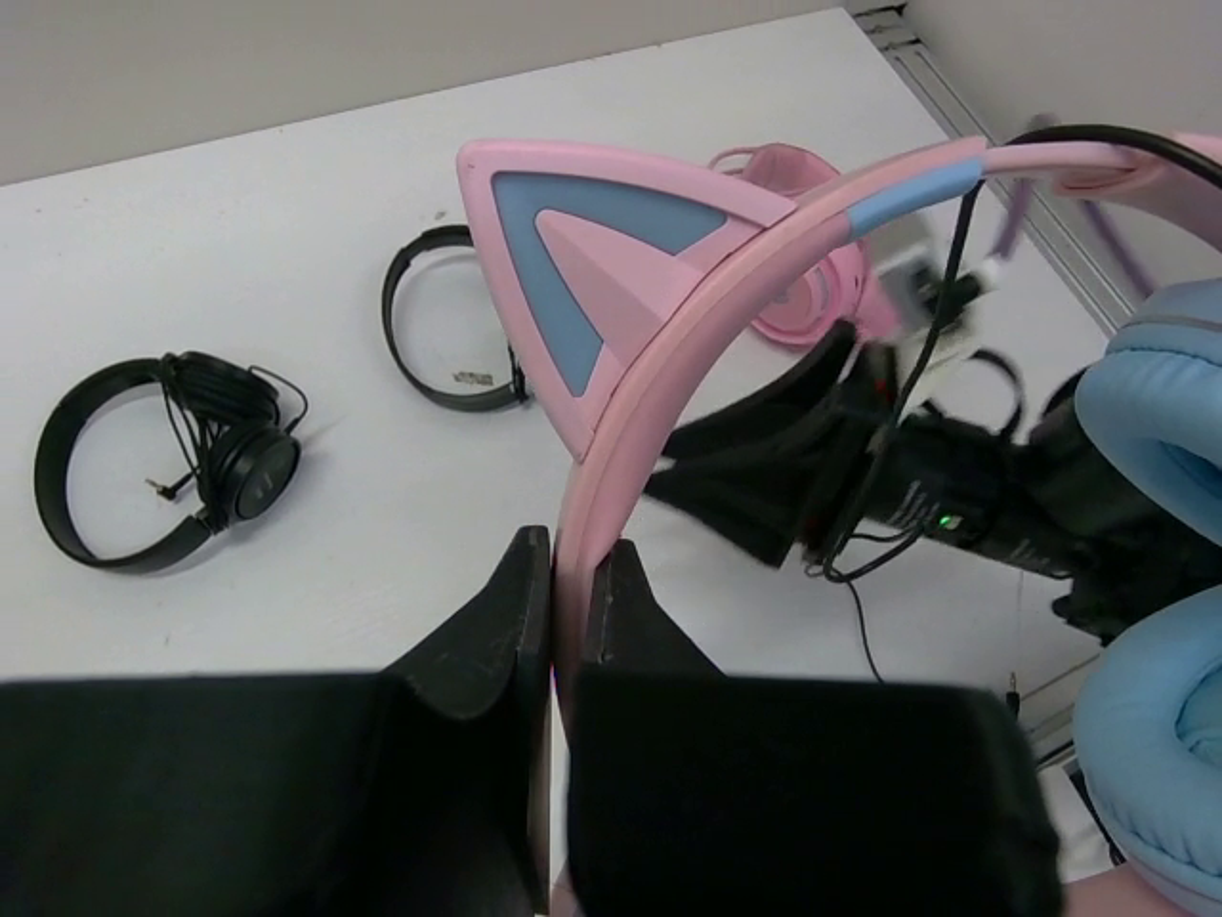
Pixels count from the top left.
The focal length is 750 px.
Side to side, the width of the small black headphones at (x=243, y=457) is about 0.17 m.
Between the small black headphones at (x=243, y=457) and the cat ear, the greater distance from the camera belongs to the small black headphones.
